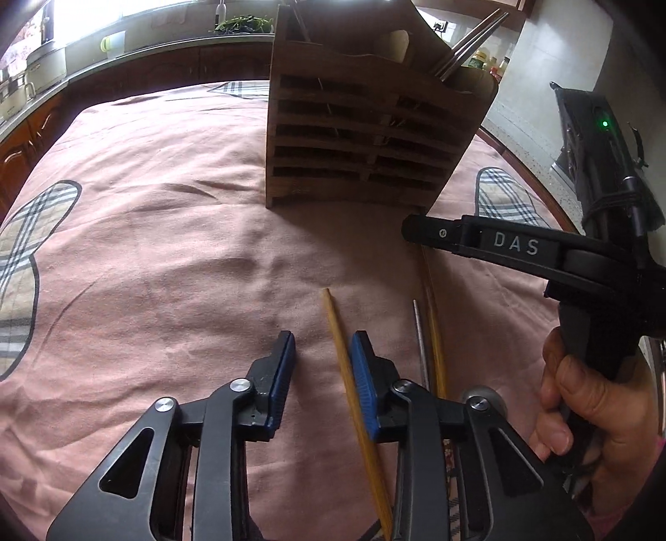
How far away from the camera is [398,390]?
0.253 feet

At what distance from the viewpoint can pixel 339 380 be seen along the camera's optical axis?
11.6 cm

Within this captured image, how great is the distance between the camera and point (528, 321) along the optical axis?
16.0 cm

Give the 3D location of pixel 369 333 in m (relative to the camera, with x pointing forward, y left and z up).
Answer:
(0.134, -0.026, -0.033)

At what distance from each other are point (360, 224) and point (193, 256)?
115mm

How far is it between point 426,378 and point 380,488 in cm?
6.3

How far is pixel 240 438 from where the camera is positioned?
61 mm

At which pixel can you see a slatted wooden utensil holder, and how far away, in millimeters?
[366,137], 143 millimeters

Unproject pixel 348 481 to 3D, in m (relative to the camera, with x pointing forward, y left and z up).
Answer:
(0.088, -0.013, -0.094)

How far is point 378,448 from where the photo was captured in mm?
99

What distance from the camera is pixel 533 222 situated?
24.9 centimetres

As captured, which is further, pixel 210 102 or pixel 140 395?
pixel 210 102

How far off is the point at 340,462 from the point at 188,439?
6.8cm

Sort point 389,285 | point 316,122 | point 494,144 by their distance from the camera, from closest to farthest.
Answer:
point 316,122
point 389,285
point 494,144

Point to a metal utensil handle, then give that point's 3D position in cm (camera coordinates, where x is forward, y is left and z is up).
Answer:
(421, 341), at (13.3, -5.6, -3.8)

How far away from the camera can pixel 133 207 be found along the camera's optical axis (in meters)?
0.150

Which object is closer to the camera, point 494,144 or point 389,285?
point 389,285

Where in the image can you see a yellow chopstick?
[354,399]

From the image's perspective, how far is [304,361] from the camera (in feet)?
0.391
